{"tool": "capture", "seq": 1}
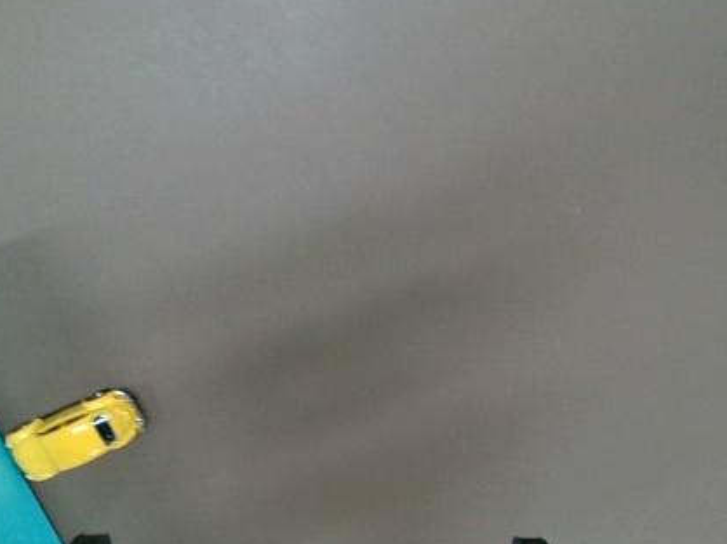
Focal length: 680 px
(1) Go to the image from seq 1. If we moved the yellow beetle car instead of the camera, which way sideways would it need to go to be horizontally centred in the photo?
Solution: right
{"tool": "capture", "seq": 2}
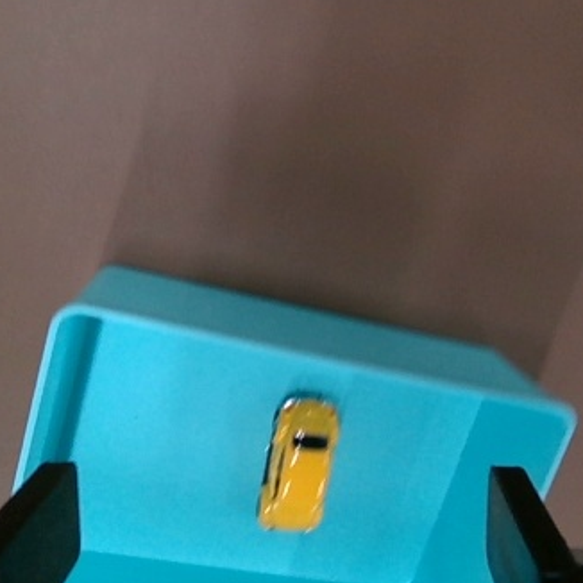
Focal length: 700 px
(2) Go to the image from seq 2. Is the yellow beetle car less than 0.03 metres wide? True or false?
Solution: false
